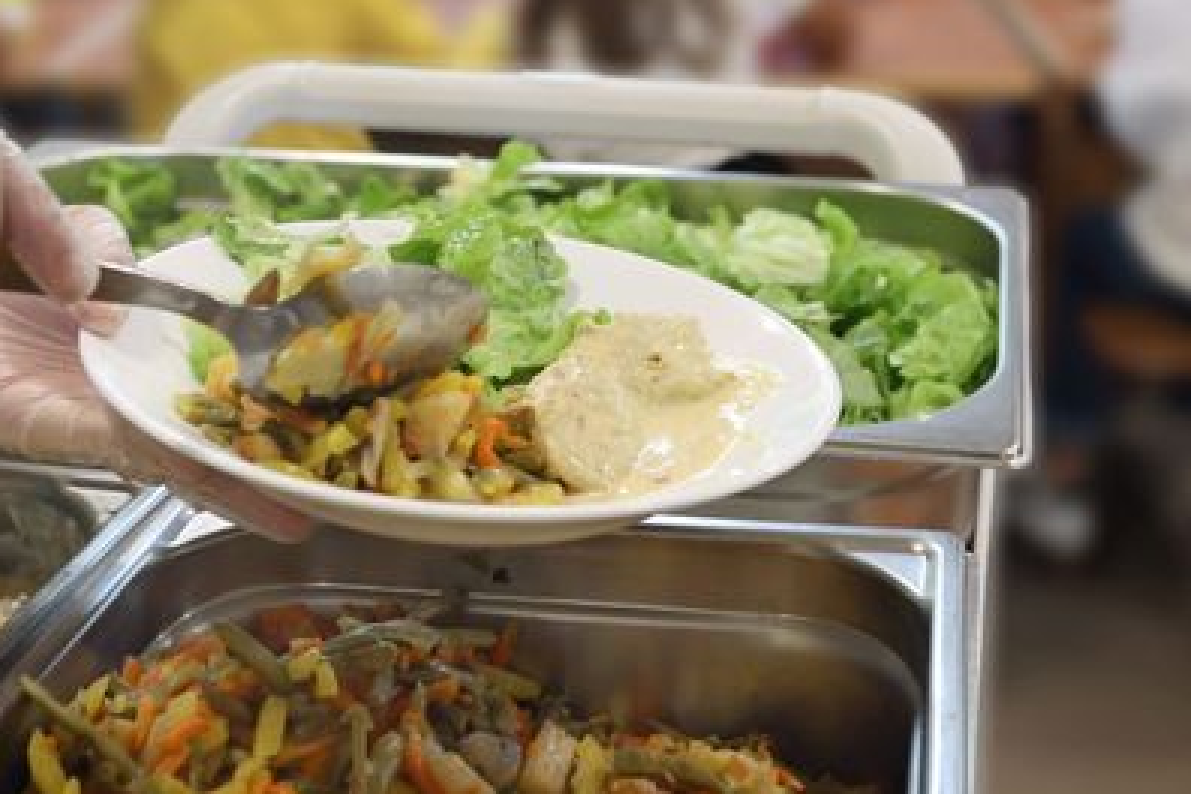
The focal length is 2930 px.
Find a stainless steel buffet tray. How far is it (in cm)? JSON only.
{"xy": [693, 196], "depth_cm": 136.1}
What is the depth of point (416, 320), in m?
1.040
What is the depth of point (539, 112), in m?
1.366
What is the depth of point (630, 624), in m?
1.126
